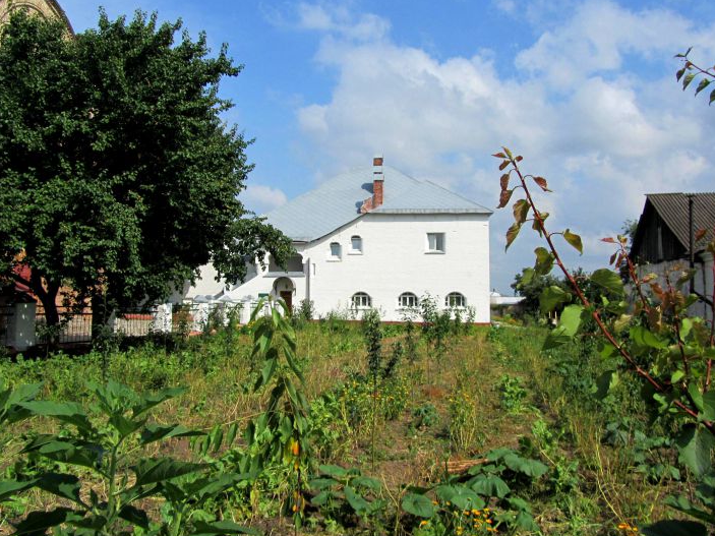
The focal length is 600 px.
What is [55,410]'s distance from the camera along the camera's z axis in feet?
5.64

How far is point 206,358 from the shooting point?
10.6 m

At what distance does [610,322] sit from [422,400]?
5.76 m

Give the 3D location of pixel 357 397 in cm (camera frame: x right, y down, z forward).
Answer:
(0, 140, 652)

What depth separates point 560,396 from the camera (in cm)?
719

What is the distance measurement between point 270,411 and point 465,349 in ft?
36.3

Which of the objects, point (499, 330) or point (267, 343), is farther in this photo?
point (499, 330)

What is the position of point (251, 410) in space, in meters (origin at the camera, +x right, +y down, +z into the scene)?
(-1.19, 1.59, 6.65)

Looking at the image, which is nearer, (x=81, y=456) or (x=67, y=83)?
(x=81, y=456)

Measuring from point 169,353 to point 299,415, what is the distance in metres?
10.1

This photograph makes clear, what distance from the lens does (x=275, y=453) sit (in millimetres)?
2988

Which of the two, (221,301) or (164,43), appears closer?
(164,43)

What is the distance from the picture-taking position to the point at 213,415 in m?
6.55

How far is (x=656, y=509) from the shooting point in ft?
13.0

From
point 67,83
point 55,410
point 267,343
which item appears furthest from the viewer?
point 67,83

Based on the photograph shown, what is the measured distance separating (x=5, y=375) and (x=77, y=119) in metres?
5.92

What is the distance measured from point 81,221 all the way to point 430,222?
71.8 feet

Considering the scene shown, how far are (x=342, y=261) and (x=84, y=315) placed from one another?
54.5 ft

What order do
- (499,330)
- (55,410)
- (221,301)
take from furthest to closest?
(221,301)
(499,330)
(55,410)

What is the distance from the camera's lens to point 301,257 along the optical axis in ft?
106

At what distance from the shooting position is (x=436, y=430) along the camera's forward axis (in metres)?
6.01

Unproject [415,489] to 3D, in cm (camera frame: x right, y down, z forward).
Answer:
(33, 126, 345)

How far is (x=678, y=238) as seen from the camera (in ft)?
75.1
